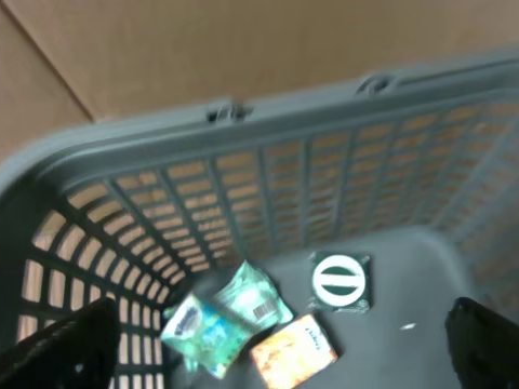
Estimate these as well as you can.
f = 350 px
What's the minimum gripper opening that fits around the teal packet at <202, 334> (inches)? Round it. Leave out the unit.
3
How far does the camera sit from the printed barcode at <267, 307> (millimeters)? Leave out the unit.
385
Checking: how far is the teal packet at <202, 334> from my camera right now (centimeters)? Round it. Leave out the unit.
34
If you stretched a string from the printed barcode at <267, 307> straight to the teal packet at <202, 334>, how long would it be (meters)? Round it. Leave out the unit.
0.08
